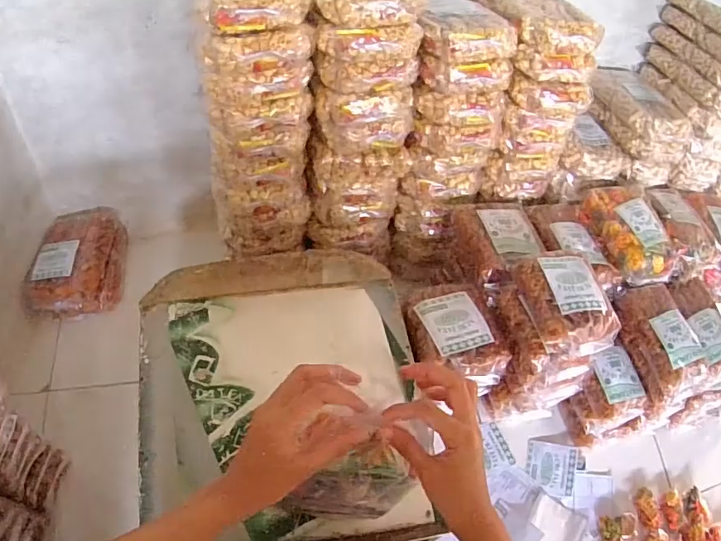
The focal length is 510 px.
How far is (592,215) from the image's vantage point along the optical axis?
91.2cm

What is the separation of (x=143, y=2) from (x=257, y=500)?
823mm

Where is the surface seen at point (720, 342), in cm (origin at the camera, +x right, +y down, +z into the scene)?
(67.4, 8.9, 75.4)

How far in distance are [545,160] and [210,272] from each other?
0.629 metres

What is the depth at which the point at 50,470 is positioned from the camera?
0.651 metres

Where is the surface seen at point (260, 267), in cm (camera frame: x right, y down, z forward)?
(-14.8, -0.5, 75.0)

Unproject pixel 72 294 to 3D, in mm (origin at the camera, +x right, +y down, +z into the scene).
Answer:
(-552, 33, 871)

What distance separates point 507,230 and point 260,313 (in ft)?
1.448

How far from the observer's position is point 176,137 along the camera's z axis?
3.174 feet

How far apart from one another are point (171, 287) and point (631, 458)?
89.4cm

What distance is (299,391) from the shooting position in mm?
380

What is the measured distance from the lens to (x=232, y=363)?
2.269 ft

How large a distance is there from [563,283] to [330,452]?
0.502m

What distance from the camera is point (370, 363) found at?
711mm

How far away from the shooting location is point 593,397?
801 millimetres

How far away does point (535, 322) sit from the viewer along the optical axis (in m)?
0.720

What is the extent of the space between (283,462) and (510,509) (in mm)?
565

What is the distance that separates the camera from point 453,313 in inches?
30.53
